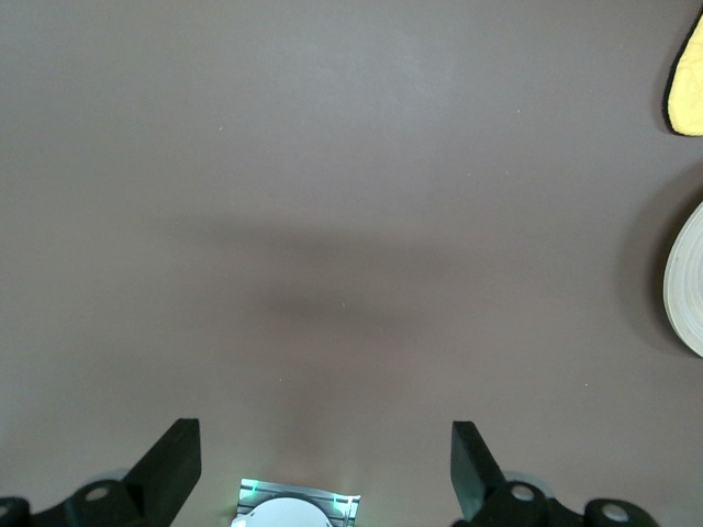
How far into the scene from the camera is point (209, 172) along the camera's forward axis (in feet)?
1.792

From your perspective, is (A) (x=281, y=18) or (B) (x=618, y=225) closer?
(A) (x=281, y=18)

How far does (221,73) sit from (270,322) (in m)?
0.329

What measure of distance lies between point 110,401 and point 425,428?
484 millimetres

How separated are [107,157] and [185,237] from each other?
138 millimetres

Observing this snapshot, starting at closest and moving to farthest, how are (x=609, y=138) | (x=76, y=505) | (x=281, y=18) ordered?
(x=76, y=505) < (x=281, y=18) < (x=609, y=138)

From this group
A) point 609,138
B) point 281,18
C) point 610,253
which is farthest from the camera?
point 610,253

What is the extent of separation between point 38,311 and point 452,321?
587mm

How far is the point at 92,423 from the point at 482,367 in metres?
0.602

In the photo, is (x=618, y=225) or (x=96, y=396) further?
(x=96, y=396)

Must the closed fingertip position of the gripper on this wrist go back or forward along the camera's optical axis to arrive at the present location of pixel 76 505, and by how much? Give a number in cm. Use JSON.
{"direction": "back", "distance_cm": 6.5}

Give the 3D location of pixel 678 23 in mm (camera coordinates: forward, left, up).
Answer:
(500, -381, 289)

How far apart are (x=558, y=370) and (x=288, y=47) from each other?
57.9 centimetres

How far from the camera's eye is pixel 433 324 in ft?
1.988

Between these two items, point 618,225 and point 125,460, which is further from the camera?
point 125,460

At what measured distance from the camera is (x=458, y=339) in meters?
0.614

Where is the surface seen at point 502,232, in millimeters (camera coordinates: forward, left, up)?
(570, -198, 48)

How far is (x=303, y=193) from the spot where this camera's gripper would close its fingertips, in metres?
0.423

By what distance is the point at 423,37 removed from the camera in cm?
50.3

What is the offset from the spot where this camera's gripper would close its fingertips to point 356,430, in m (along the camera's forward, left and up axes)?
(0.493, -0.013, -0.189)

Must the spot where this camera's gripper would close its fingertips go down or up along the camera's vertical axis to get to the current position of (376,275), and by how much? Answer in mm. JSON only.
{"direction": "up", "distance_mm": 53}

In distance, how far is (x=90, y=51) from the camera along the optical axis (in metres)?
0.506

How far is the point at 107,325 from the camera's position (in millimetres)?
606

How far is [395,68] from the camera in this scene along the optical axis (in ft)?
1.681

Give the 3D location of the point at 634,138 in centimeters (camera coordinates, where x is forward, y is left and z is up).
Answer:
(53.7, -35.6, 16.5)

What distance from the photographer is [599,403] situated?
64.6 centimetres

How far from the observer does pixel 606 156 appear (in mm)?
543
